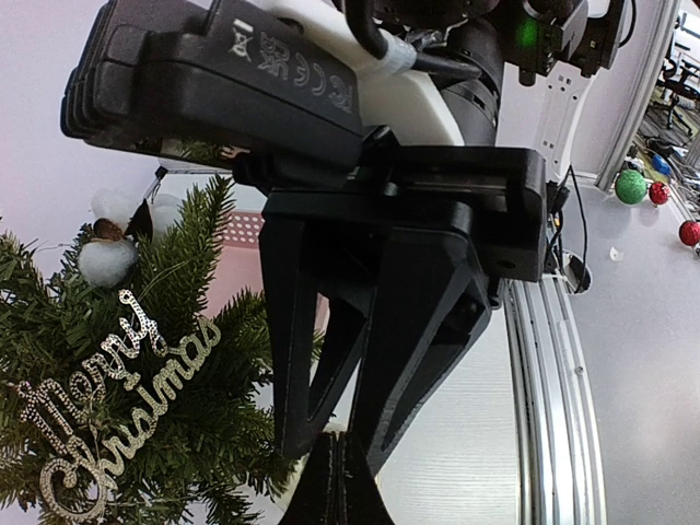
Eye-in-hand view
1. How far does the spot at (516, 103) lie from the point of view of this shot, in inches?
24.9in
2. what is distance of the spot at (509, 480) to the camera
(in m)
0.361m
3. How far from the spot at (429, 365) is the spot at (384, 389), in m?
0.036m
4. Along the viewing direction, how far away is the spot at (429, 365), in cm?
12.5cm
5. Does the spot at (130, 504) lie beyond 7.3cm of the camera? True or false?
true
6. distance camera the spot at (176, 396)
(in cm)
15.9cm
